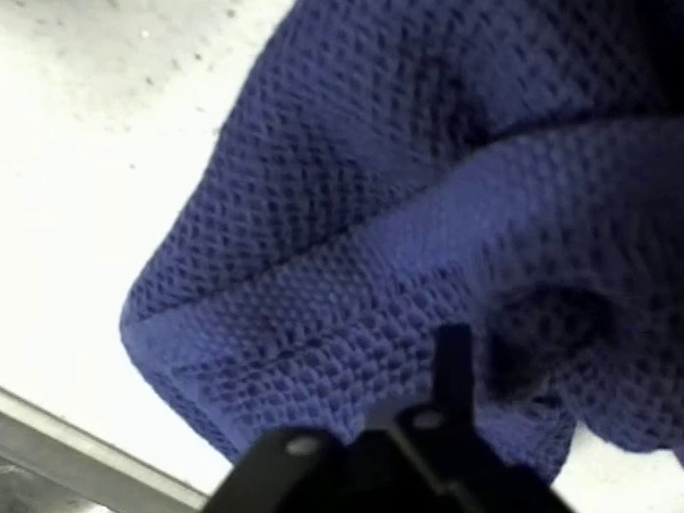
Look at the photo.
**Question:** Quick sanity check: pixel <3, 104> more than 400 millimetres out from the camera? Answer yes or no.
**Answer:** no

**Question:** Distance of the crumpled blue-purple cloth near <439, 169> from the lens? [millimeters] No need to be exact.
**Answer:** about 165 millimetres

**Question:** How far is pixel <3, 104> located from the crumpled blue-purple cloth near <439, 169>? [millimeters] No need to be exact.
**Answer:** about 117 millimetres

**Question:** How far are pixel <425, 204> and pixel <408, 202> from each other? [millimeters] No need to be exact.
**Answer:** about 9 millimetres

